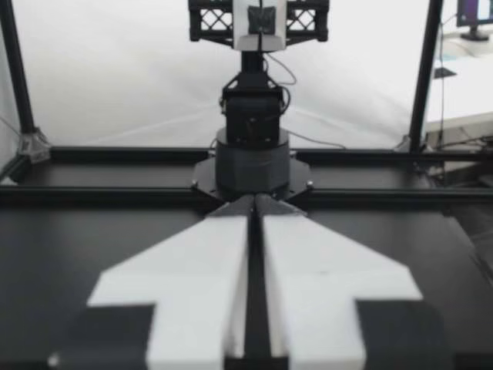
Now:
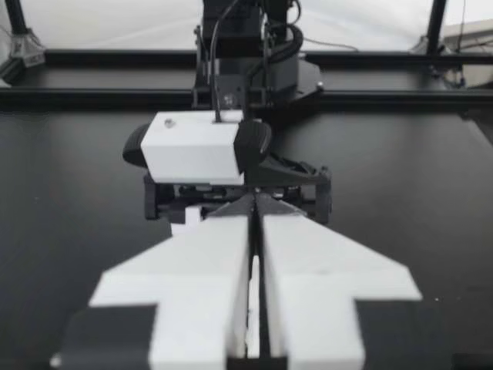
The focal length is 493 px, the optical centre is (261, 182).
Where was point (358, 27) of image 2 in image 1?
[346, 125]
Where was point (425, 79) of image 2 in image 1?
[409, 177]
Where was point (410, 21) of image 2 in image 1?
[393, 120]
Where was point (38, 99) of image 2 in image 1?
[43, 197]
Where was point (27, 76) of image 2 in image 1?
[32, 174]
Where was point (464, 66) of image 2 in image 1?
[446, 163]
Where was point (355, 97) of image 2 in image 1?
[344, 195]
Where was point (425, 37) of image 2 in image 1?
[408, 136]
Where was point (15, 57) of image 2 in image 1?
[22, 154]
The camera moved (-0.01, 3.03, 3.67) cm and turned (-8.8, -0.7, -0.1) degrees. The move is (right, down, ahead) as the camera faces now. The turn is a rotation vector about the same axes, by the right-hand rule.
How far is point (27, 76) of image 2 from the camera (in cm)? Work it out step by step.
In image 1: (32, 174)
Lens distortion: small
Without the rotation = (32, 174) rotated by (8.8, 0.7, 0.1) degrees = (36, 97)
Parallax in y = 97 − 76 = 21 px
Pixels from centre = 97 − 182 = -85 px
Depth = (focal length × move down − pixels from centre × move ahead) ÷ parallax = (493 × 3.03 − (-85) × 3.67) ÷ 21 = (1493.79 − (-311.95)) ÷ 21 = 1805.74 ÷ 21 = 86.0 cm
